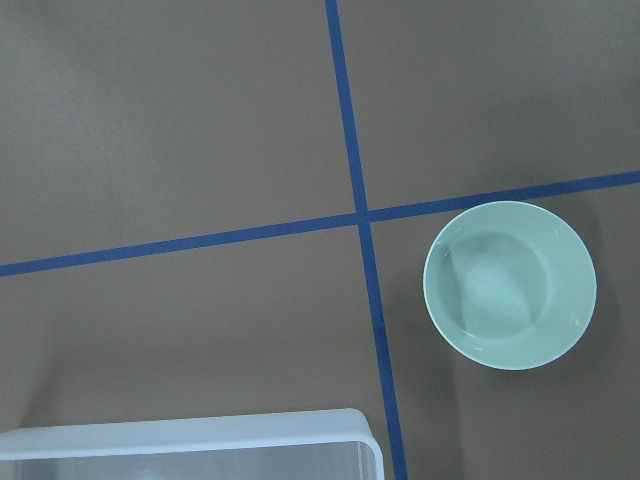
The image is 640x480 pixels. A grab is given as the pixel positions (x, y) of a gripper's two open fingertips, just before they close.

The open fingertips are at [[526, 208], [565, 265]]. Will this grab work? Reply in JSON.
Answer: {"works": false, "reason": "finger_hits_object"}

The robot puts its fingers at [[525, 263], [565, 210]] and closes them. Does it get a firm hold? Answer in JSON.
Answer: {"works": true}

